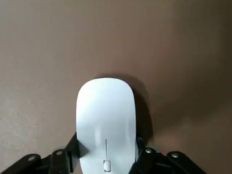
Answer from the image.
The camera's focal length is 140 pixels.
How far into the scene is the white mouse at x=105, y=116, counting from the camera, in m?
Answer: The camera is 0.132 meters from the white mouse at x=105, y=116.
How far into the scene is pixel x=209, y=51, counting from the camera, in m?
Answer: The camera is 0.144 meters from pixel x=209, y=51.
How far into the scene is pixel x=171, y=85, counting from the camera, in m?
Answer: The camera is 0.149 meters from pixel x=171, y=85.
